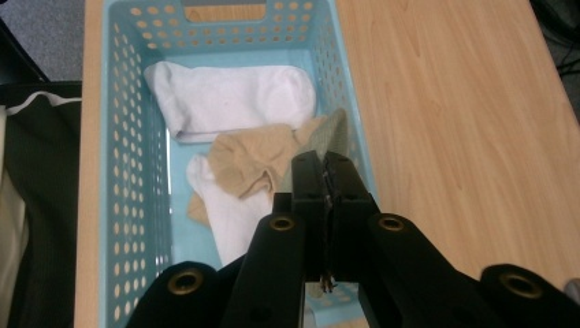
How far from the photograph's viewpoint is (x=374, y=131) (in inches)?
13.81

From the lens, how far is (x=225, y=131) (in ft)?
1.034

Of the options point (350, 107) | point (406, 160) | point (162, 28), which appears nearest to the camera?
point (350, 107)

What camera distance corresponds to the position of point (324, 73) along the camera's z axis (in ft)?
1.047

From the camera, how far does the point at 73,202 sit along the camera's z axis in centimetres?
30.6

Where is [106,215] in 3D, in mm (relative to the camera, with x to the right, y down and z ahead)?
(-133, 37, 214)

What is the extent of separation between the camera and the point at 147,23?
0.298 meters

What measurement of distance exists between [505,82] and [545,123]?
7.3cm

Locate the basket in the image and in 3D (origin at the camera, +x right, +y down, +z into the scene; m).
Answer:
(129, 137), at (-0.144, -0.024, 0.266)

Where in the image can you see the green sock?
[333, 137]

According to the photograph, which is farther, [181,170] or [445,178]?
[445,178]

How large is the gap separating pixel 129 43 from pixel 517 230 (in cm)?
46.9

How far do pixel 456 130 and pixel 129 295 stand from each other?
386 millimetres

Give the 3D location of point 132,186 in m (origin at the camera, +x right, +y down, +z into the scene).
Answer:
(-0.139, 0.020, 0.261)

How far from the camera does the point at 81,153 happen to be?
0.296 metres

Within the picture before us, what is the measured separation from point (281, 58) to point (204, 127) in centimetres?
12.7

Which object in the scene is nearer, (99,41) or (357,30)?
(99,41)

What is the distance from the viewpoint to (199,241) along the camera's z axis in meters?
0.293

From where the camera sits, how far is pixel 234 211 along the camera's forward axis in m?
0.277
